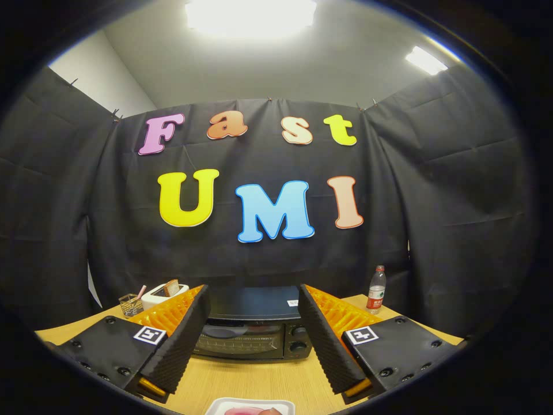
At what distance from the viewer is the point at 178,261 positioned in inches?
28.12

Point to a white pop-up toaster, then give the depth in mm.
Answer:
(158, 295), 450 mm

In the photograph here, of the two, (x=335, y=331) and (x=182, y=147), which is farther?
(x=182, y=147)

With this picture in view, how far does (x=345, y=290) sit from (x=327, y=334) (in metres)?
0.88

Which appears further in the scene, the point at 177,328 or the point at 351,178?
the point at 351,178

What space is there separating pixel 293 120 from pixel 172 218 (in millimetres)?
913

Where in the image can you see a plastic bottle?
(375, 289)

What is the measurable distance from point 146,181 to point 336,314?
1.00 meters

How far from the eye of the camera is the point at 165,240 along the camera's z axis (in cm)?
72.7

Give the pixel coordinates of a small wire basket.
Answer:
(132, 304)

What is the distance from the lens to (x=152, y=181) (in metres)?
0.78

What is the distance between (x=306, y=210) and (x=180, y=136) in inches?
32.37

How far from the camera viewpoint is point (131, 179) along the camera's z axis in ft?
2.48

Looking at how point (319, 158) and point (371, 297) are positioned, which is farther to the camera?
point (319, 158)

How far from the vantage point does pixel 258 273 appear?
76.1cm

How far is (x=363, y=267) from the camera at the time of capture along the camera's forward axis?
82.7 cm

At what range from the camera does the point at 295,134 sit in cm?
96.8

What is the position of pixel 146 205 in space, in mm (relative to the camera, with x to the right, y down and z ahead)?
(-634, -14, 745)

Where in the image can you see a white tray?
(250,407)

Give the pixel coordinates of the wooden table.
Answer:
(254, 377)

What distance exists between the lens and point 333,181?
2.976 ft

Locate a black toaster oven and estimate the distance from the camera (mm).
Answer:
(254, 331), 300 mm

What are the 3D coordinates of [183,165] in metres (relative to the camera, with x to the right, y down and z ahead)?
(-0.465, -0.246, 0.832)
